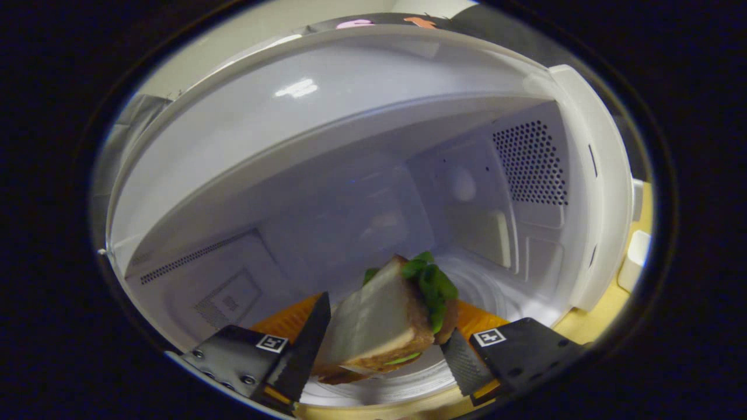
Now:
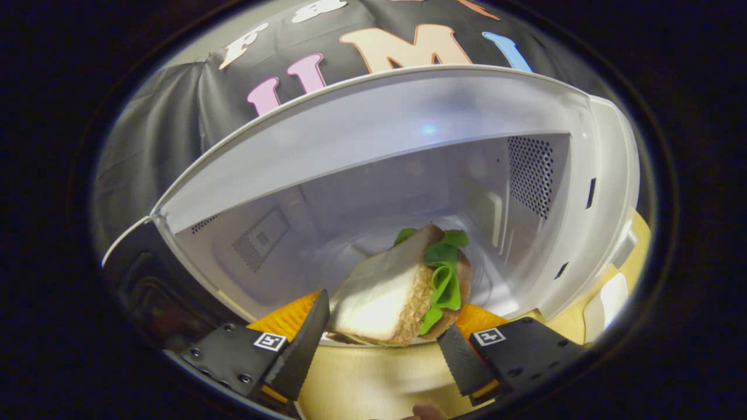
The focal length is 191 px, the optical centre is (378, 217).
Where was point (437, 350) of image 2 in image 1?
hidden
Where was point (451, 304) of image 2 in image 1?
moved
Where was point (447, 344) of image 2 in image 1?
on the gripper
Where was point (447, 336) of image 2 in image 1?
on the gripper
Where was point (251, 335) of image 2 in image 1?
on the gripper
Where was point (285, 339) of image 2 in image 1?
on the gripper
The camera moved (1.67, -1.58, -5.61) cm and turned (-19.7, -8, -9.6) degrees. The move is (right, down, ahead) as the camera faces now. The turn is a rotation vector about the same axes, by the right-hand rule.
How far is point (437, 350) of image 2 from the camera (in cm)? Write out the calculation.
Same point in image 1: hidden, so can't triangulate
Estimated depth ~ 16.4 cm
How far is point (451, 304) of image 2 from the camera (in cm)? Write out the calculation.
Same point in image 1: it moved, so can't triangulate
Estimated depth ~ 8.5 cm
